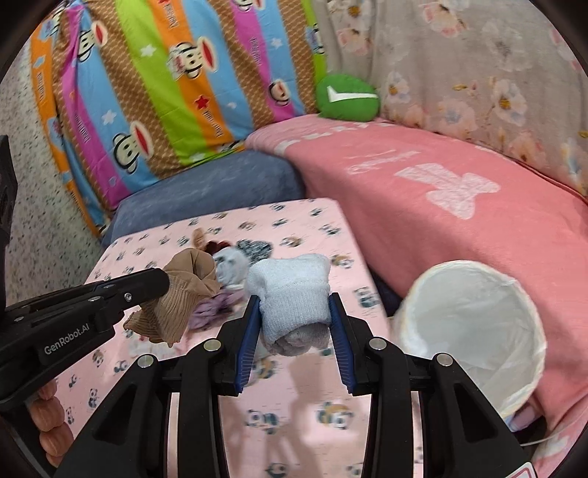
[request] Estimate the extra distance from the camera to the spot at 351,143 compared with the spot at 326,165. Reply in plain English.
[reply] 8.9 centimeters, approximately.
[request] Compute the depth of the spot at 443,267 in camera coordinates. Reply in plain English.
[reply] 28.4 centimeters or so.
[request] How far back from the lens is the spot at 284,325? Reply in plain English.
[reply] The spot at 284,325 sits about 9.9 centimeters away.
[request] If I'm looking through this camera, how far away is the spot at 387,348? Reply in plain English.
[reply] 7.2 centimeters.
